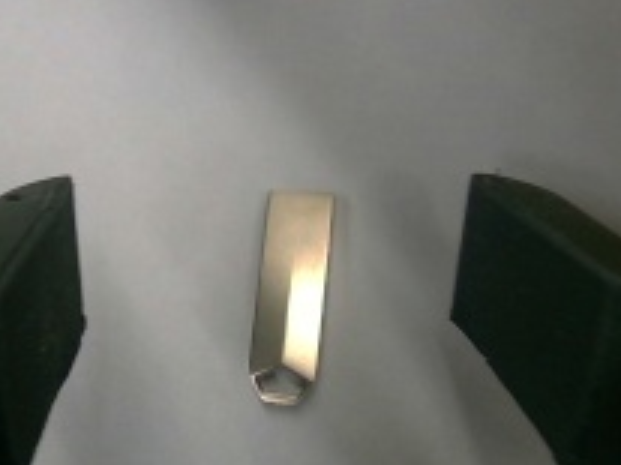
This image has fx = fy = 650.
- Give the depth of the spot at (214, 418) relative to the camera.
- The range from the camera to the spot at (214, 418) is 118 mm.
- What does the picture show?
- A slim, shiny metal object with a hole at one end lies on a plain grey surface between two dark gripper fingers.
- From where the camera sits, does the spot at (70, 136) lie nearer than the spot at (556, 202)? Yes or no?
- no
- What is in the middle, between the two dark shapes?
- A slim metal piece, possibly a USB stick
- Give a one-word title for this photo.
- Gripper
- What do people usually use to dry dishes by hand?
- A tea towel
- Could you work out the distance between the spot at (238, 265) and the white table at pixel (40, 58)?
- From the spot at (238, 265) to the white table at pixel (40, 58) it is 70 mm.
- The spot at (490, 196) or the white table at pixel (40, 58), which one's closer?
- Of the white table at pixel (40, 58) and the spot at (490, 196), the shallower in depth is the spot at (490, 196).
